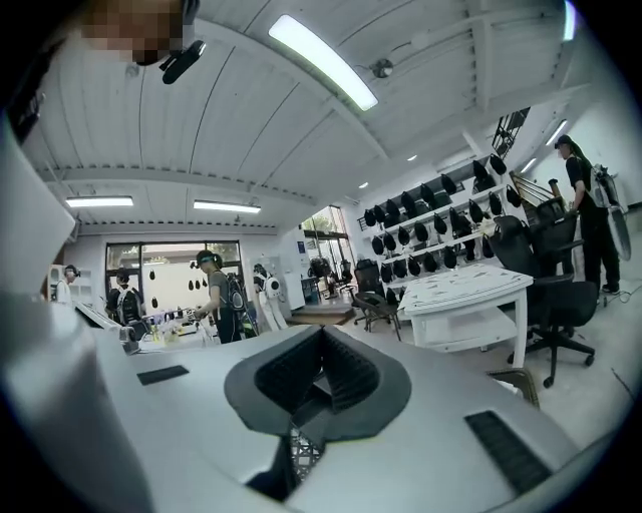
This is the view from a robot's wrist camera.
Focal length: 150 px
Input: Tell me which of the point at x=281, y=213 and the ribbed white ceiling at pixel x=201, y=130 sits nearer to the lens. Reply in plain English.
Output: Between the point at x=281, y=213 and the ribbed white ceiling at pixel x=201, y=130, the one closer to the camera is the ribbed white ceiling at pixel x=201, y=130.
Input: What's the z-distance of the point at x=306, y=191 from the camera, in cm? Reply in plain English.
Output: The range from the camera to the point at x=306, y=191 is 331.8 centimeters.
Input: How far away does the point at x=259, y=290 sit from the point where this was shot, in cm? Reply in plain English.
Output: In this image, the depth of the point at x=259, y=290 is roughly 291.6 centimeters.
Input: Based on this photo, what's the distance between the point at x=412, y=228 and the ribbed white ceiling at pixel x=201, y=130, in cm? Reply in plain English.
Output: Between the point at x=412, y=228 and the ribbed white ceiling at pixel x=201, y=130, the distance is 298.7 centimeters.
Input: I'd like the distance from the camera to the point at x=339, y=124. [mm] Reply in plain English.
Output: The point at x=339, y=124 lies at roughly 1726 millimeters from the camera.
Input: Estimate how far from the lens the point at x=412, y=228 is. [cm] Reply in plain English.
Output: The z-distance from the camera to the point at x=412, y=228 is 191.2 centimeters.
